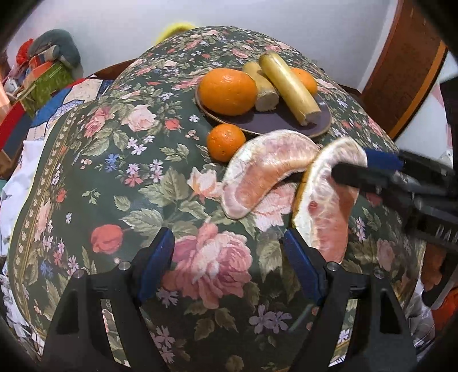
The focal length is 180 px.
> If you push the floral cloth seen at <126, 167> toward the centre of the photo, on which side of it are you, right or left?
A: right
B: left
B
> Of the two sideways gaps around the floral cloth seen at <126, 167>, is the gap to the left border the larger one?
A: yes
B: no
B
